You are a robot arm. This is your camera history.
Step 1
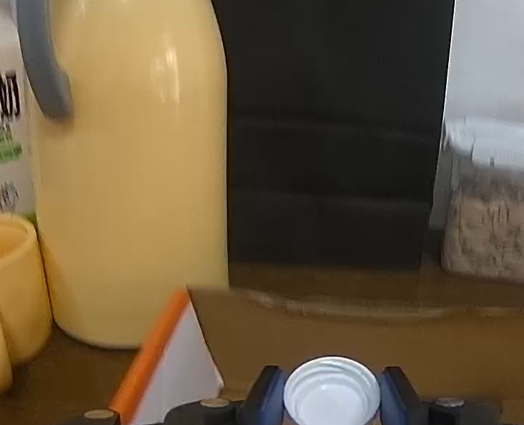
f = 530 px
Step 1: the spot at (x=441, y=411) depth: 0.100 metres
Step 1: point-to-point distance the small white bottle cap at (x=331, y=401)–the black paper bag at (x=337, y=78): 0.335 metres
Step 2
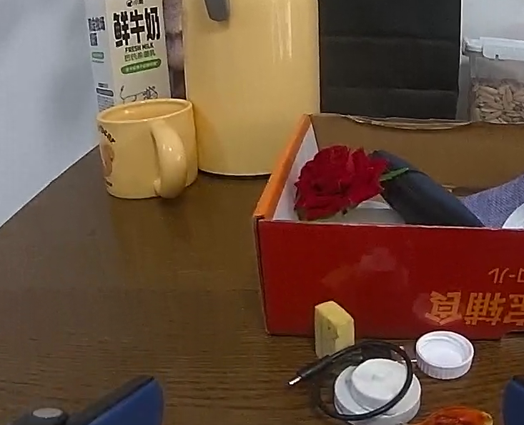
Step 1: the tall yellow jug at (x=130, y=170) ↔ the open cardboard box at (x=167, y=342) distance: 0.112 metres
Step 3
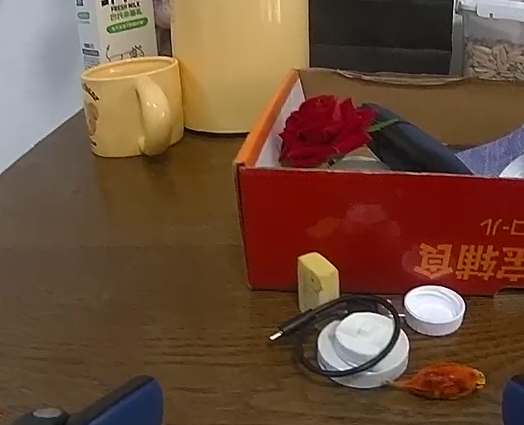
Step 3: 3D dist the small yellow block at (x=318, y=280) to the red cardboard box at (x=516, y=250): 0.101 metres
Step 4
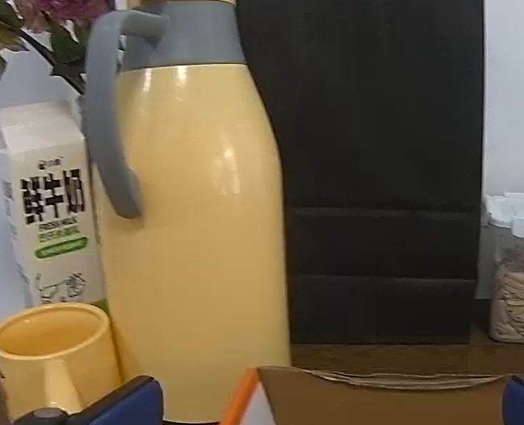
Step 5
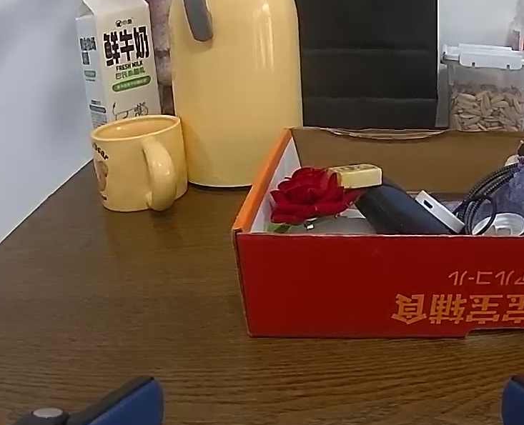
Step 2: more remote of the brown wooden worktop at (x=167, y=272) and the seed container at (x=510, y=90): the seed container
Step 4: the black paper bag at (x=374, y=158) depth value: 0.456 metres
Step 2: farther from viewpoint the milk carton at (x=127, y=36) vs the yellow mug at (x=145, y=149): the milk carton
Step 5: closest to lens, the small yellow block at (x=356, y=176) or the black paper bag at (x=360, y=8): the small yellow block
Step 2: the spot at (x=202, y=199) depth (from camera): 0.489 metres
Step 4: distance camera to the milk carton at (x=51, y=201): 0.445 metres
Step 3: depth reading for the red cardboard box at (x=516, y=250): 0.244 metres
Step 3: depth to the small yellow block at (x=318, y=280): 0.241 metres
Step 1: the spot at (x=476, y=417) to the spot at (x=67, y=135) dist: 0.274 metres
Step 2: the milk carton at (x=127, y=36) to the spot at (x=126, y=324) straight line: 0.375 metres
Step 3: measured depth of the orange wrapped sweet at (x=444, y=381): 0.201 metres
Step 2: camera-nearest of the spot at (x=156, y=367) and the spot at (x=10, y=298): the spot at (x=156, y=367)
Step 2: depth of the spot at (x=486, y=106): 0.596 metres
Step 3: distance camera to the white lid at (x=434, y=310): 0.243 metres
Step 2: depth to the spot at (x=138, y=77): 0.594 metres
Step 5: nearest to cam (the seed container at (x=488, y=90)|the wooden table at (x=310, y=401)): the wooden table
